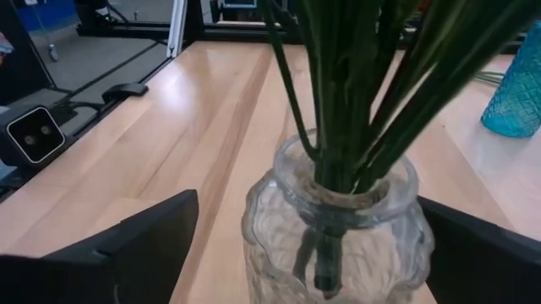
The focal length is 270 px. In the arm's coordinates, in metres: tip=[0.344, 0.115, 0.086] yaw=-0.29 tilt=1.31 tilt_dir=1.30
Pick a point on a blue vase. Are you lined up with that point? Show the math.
Blue vase: pixel (511, 115)
Going straight down, the gripper lands: below the picture
Error right in the picture ≈ 0.255 m
Error up in the picture ≈ 0.196 m
Picture right, in the arm's axes = (cos(yaw), sin(yaw)) = (cos(-0.29), sin(-0.29)) = (0.958, -0.286)
Picture up, in the arm's axes = (-sin(yaw), cos(yaw)) = (0.286, 0.958)
Move = error right × picture right + error up × picture up = 0.255 × (0.958, -0.286) + 0.196 × (0.286, 0.958) = (0.300, 0.115) m
Goal = tip + move = (0.344, 0.115) + (0.300, 0.115) = (0.644, 0.230) m
Length of the move = √(0.300² + 0.115²) = 0.321 m
Lined up (within 0.02 m)? 0.321 ≥ 0.02, so no
